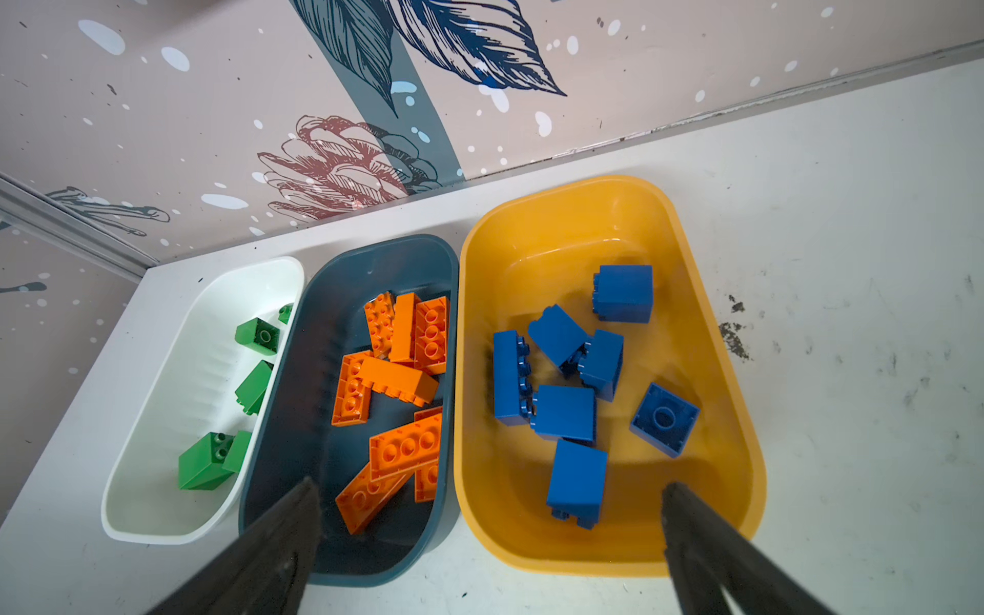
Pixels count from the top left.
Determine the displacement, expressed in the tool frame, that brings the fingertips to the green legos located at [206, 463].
left 26.1cm, down 18.1cm, forward 16.3cm
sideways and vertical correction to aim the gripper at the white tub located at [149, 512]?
left 30.7cm, down 21.2cm
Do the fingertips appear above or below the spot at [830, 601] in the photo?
above
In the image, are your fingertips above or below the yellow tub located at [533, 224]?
below
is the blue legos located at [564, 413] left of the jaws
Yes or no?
no
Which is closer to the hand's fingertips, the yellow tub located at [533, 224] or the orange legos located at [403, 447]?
the orange legos
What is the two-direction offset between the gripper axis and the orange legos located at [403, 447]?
left 6.6cm, down 13.0cm
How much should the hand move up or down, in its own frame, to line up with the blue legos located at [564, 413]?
down 8.2cm
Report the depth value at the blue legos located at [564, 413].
approximately 23.5cm
